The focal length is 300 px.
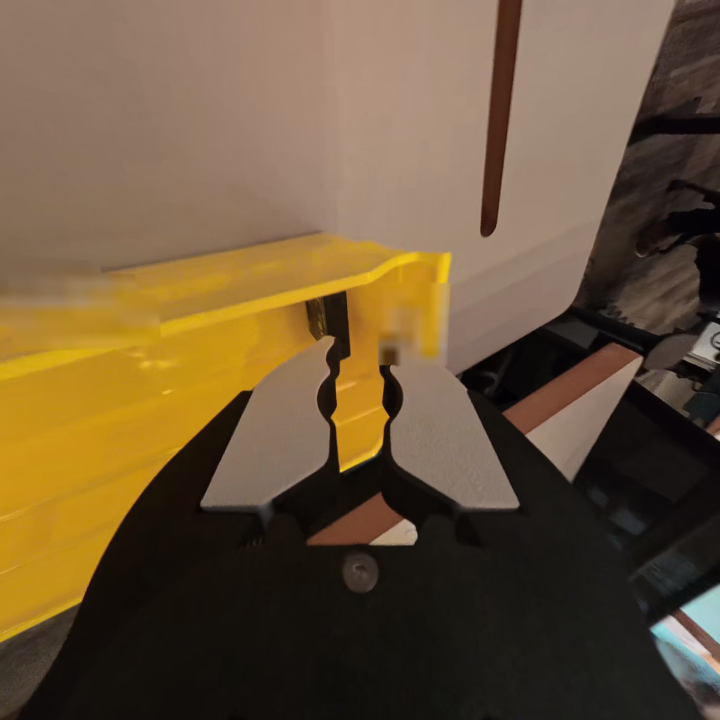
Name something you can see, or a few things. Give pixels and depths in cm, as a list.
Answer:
- yellow bin [117,409]: 18.4 cm
- small dark battery [327,319]: 17.8 cm

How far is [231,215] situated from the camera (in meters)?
0.165

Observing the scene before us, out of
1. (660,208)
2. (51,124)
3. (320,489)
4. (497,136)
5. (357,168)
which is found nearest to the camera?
(320,489)

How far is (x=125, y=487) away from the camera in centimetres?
15.2

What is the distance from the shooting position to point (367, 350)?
20.3 centimetres

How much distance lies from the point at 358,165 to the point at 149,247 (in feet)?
0.413

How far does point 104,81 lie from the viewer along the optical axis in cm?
12.0

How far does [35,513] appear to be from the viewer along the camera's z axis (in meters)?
0.142

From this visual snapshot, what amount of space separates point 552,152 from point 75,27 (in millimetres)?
299

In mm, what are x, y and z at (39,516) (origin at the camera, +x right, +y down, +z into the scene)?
(-149, 73, 141)

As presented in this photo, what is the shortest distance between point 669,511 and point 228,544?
2.493 ft

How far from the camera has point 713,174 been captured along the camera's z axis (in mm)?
1755

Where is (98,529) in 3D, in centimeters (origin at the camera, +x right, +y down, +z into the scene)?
(-12.0, 7.8, 13.9)

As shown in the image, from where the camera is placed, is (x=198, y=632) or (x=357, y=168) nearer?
(x=198, y=632)

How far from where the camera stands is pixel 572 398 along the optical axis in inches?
12.46

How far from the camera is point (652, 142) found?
1.339m

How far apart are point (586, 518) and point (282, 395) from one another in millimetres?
79

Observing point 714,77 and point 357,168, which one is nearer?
point 357,168
